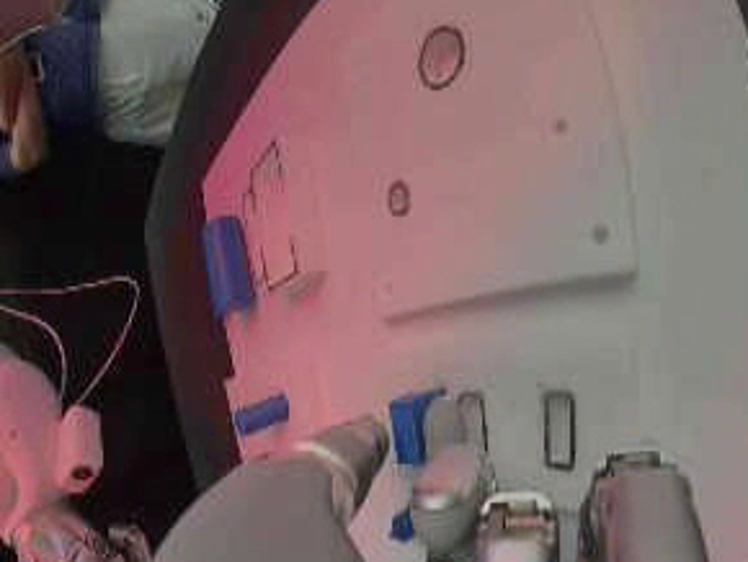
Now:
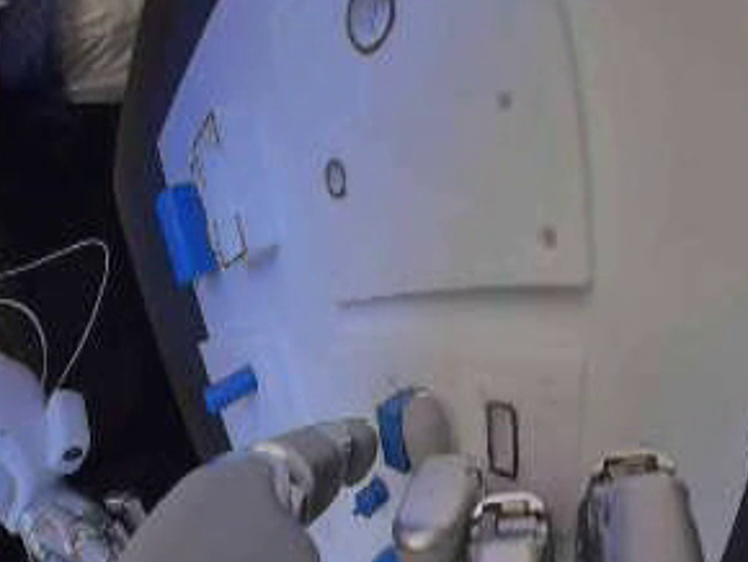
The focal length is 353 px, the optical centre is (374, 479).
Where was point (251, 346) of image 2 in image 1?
[286, 373]
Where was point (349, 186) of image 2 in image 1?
[412, 205]
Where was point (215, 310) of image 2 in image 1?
[248, 342]
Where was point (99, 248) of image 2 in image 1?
[127, 286]
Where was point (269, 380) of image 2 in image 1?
[303, 405]
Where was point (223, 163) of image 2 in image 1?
[280, 190]
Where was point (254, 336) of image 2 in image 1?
[290, 363]
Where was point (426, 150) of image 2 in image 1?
[490, 169]
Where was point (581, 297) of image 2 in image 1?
[628, 287]
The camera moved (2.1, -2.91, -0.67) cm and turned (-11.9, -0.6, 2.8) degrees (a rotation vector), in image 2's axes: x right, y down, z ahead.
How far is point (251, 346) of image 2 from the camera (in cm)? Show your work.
Same point in image 1: (286, 373)
Lens distortion: too large to triangulate
Depth by eye ≈ 23.1 cm
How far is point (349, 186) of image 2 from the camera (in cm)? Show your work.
Same point in image 1: (412, 205)
Lens distortion: too large to triangulate
Depth by eye ≈ 11.3 cm
